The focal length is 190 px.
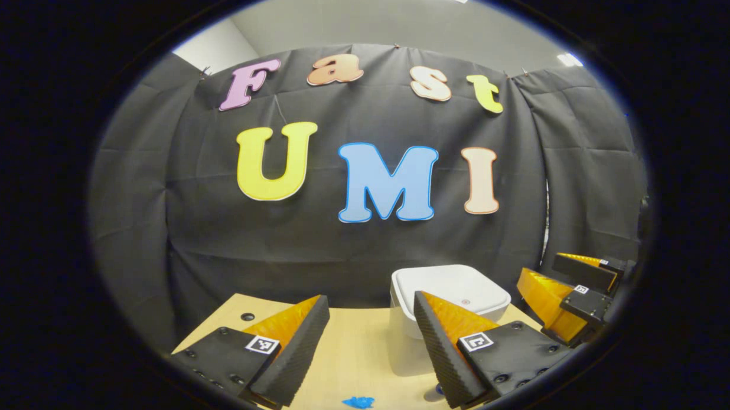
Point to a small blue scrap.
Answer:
(357, 402)

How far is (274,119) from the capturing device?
2.097 ft

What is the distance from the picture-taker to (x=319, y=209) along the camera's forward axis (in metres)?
0.658

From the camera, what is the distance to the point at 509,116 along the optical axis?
569 millimetres

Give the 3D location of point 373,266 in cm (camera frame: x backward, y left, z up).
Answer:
(-66.7, -3.1, -26.1)

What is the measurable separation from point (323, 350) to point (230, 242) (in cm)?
58.5

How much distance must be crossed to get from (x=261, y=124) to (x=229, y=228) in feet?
1.655

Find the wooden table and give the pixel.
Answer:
(357, 349)

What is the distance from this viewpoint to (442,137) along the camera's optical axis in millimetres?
655

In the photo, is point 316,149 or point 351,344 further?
point 316,149

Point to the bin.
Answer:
(463, 284)

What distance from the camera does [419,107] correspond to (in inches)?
25.90

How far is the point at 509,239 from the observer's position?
2.139 feet

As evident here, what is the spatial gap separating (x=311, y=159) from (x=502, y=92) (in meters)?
0.926

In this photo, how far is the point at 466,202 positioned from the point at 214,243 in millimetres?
1076

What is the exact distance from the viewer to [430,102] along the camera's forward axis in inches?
25.68

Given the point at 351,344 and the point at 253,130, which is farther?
the point at 253,130

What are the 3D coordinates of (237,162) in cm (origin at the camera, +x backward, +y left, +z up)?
(-62.5, 51.6, 20.1)

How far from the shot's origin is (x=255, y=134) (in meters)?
0.632

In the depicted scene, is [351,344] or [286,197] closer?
[351,344]
